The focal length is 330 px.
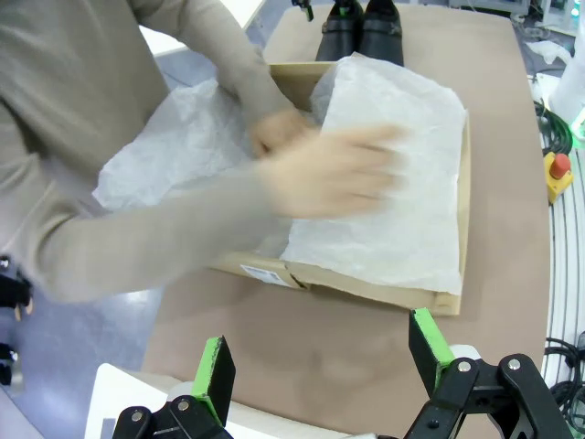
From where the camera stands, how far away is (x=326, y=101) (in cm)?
49.2

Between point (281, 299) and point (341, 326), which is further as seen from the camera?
point (281, 299)

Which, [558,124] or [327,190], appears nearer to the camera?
[327,190]

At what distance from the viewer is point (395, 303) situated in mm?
392

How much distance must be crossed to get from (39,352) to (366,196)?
261.1 cm

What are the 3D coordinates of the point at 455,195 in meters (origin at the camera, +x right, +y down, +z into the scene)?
(0.223, -0.040, 0.418)

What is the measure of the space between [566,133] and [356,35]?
0.515m

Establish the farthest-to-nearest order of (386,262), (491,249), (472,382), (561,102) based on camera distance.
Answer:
(561,102), (491,249), (386,262), (472,382)

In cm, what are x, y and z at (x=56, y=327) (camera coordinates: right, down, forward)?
(-164.8, 71.9, 182.0)

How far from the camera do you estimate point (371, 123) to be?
1.444ft

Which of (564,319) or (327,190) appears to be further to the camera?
(564,319)

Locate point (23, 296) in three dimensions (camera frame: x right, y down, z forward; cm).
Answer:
(-210.0, 56.3, 193.3)

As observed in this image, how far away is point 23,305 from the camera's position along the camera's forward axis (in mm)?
1940

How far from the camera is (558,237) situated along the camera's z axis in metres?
0.500

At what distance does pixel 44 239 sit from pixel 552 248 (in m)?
0.796

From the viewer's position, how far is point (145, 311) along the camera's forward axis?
65.03 inches

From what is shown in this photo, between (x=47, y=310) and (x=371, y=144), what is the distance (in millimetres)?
2561

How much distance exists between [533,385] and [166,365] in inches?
20.76

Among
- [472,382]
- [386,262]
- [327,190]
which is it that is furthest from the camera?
[386,262]

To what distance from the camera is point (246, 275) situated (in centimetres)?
48.2

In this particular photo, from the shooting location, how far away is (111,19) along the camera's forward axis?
0.378 m

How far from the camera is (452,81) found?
55.2 centimetres

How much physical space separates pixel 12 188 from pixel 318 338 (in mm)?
434
